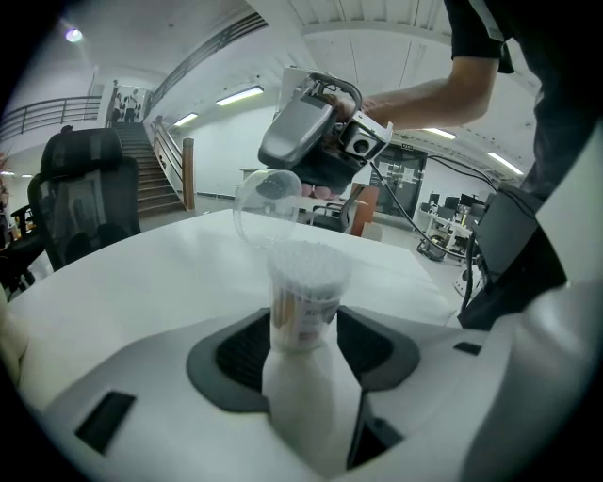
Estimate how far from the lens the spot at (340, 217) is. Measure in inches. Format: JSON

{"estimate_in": 60.8}

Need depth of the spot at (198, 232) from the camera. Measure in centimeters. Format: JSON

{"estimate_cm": 27.9}

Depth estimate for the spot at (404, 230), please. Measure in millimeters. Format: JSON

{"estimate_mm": 3728}

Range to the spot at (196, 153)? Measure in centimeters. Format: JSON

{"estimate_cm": 317.0}

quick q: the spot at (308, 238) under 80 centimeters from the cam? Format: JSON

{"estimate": true}

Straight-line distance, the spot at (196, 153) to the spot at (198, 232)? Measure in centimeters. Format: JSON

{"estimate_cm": 476.9}

